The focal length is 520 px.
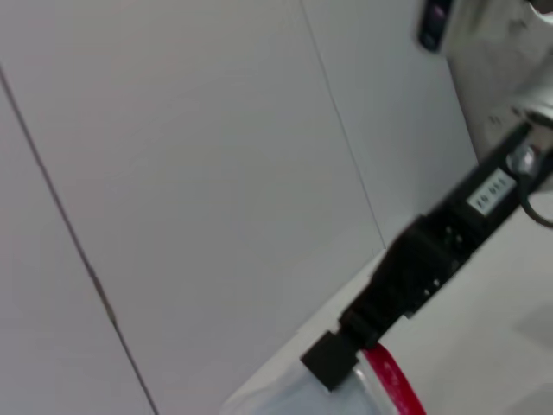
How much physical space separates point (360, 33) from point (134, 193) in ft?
1.282

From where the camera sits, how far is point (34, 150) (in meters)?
0.364

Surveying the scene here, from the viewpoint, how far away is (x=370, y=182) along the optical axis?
0.662m

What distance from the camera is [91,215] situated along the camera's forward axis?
396 mm

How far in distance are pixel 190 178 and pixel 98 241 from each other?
4.12 inches

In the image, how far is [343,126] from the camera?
0.631 metres

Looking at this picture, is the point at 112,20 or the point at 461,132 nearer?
the point at 112,20

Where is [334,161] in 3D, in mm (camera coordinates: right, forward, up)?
(75, 619, 57)

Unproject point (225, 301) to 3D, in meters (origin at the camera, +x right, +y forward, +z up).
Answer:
(-0.042, 0.479, -0.083)

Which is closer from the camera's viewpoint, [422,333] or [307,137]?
[422,333]

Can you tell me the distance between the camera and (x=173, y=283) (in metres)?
0.441

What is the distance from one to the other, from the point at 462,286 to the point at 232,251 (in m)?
0.207

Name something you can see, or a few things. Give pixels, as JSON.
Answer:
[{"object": "zipper", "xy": [393, 380]}]

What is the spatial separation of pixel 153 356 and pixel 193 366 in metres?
0.041

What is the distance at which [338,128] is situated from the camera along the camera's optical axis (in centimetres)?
62.7

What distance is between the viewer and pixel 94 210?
39.9 cm

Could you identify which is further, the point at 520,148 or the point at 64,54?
the point at 64,54

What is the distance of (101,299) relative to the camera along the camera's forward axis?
0.395 metres
